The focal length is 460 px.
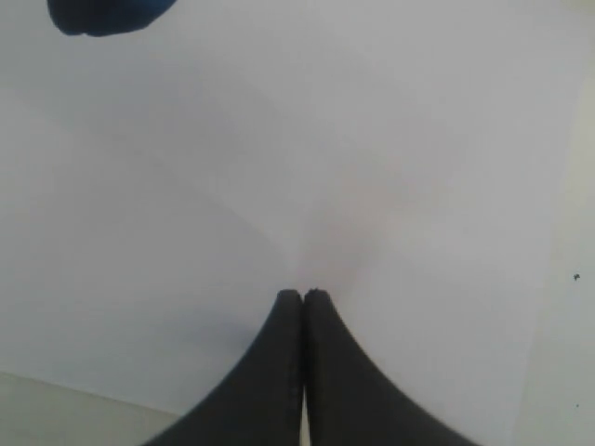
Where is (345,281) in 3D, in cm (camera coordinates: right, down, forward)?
(1.5, 2.4, 13.9)

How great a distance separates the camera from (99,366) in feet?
0.365

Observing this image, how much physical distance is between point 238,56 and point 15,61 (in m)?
0.056

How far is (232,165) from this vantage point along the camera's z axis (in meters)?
0.130

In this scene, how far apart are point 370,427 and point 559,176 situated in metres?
0.153

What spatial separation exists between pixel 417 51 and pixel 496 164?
5.0 cm

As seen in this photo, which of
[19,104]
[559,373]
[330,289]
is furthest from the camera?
[559,373]

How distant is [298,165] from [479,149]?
0.071m

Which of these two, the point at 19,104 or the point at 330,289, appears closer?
the point at 19,104

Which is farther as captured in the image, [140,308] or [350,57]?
[350,57]

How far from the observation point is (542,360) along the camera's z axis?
0.165 meters

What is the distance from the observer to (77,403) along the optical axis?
109 millimetres

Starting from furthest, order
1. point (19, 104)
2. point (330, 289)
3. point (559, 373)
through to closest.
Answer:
point (559, 373) > point (330, 289) > point (19, 104)

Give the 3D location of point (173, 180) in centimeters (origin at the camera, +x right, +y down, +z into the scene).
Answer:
(-3.3, -0.6, 12.3)

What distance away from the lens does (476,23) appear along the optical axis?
0.171 m

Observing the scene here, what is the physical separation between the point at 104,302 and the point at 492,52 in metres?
0.156

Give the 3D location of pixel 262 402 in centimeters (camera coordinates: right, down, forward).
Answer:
(-0.5, 3.0, 6.9)

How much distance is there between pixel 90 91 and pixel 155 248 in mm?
43

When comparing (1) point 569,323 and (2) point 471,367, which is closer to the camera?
(2) point 471,367

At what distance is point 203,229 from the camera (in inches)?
4.90

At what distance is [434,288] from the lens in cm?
15.0

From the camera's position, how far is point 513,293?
0.163 metres

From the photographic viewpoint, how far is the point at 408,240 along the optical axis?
0.490ft
